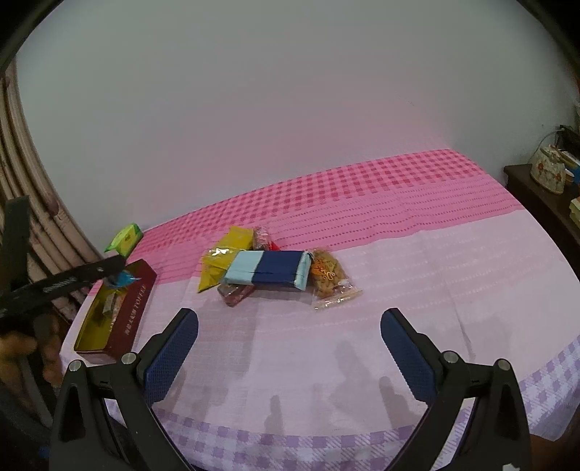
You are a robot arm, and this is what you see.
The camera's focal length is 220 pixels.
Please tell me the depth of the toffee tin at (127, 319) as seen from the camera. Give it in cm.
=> 31.0
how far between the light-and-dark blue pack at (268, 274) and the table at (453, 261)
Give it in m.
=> 0.238
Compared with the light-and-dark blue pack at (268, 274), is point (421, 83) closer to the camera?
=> Nope
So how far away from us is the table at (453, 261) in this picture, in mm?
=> 226
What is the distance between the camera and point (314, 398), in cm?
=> 17.5
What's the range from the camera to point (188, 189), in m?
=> 0.598
